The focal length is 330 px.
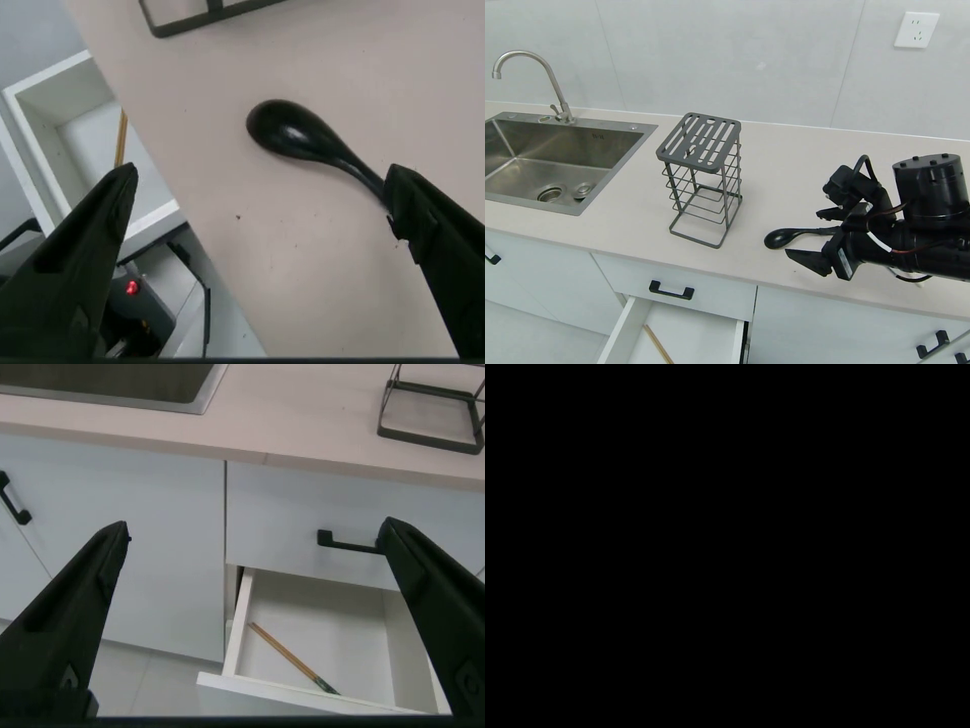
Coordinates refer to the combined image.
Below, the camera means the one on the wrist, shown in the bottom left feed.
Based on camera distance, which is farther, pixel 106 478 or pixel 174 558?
pixel 174 558

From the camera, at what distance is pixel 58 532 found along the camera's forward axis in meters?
0.537

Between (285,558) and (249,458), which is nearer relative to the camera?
(249,458)

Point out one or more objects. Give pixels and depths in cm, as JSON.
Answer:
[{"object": "open drawer", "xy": [355, 630], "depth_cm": 64.3}]

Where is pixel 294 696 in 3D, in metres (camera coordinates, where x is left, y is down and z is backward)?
(-0.063, 0.181, -0.400)

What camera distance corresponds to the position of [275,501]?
0.421 metres

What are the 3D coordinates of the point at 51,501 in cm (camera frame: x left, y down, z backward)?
(28.6, -6.7, -48.7)

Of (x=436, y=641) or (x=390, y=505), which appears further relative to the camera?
(x=390, y=505)

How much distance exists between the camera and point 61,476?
448 mm

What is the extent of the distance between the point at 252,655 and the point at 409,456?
0.417 metres

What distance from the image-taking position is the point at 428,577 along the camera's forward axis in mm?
102

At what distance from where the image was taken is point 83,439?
1.254 feet

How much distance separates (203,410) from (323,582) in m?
0.443

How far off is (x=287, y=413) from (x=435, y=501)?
0.201 meters

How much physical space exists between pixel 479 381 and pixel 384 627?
430mm

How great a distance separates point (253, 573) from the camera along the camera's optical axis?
0.563 meters

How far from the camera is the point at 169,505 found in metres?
0.455

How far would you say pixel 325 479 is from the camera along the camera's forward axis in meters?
0.386
